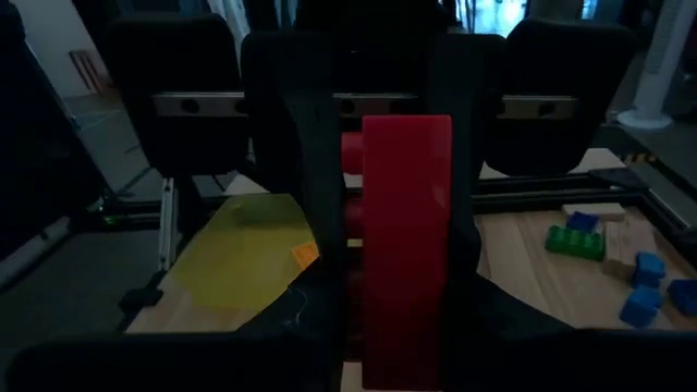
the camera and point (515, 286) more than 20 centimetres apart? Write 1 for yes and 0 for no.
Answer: 1
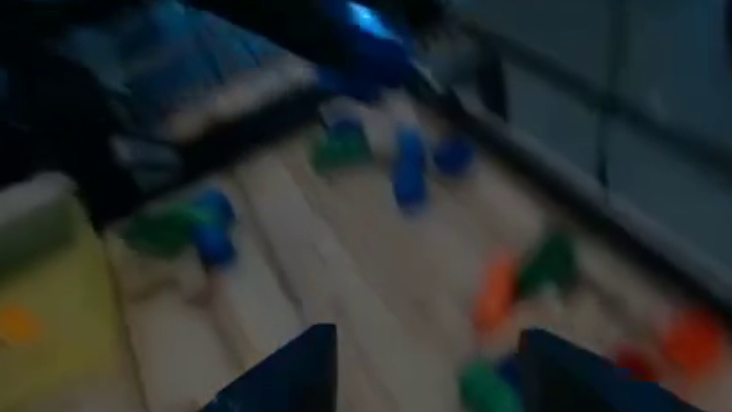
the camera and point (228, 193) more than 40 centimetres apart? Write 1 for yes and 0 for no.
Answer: 1
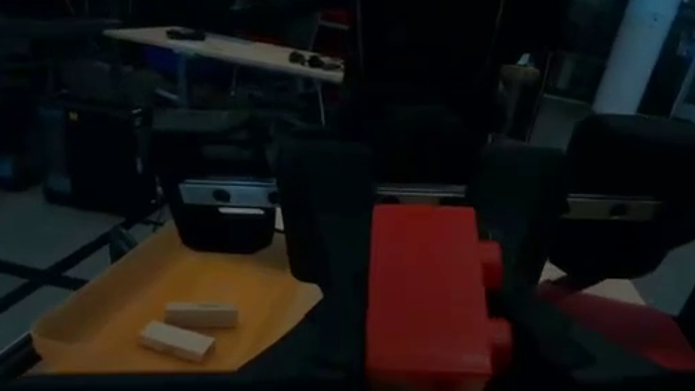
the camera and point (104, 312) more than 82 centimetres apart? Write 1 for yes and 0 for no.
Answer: 0
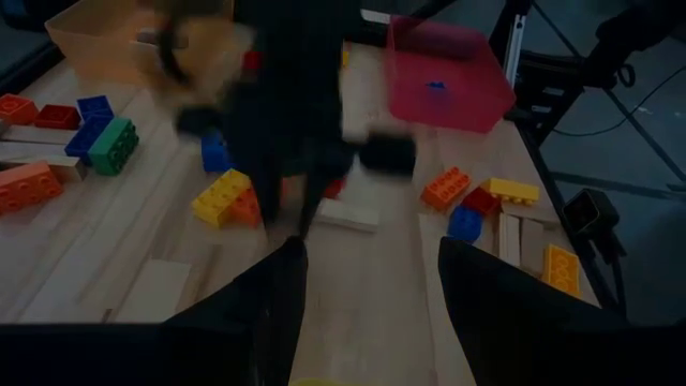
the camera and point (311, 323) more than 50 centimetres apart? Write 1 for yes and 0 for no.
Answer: 0
